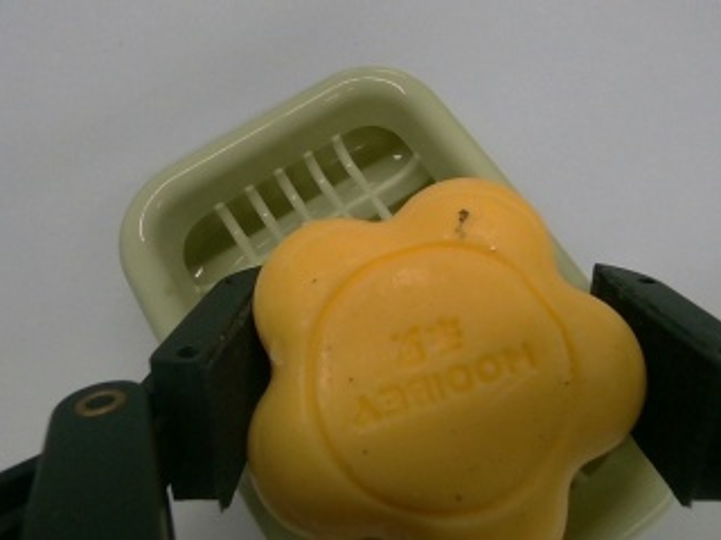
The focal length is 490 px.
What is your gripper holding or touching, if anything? It has a yellow-orange, flower-shaped bar of soap between its jaws.
Which of these two is further from the camera: the spot at pixel (70,257), the flower-shaped soap at pixel (444,372)? Reply in plain English. Given the spot at pixel (70,257) and the flower-shaped soap at pixel (444,372), the farther one from the lens is the spot at pixel (70,257).
Between the flower-shaped soap at pixel (444,372) and the spot at pixel (327,406), how far is it? Reply in plain English. The distance separating the spot at pixel (327,406) and the flower-shaped soap at pixel (444,372) is roughly 0.016 m.
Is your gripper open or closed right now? It is partly open, with its jaws spread apart around an object.
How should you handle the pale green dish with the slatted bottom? Grasp it by its raised rim and keep it level so that nothing slides out.
Which object, the spot at pixel (593,446) or the spot at pixel (683,46), has more distance to the camera? Reply in plain English. Of the spot at pixel (593,446) and the spot at pixel (683,46), the one with the larger depth is the spot at pixel (683,46).
For the spot at pixel (183,133) and the spot at pixel (61,426), which is farther from the camera? Reply in plain English. Between the spot at pixel (183,133) and the spot at pixel (61,426), the object deeper in the scene is the spot at pixel (183,133).
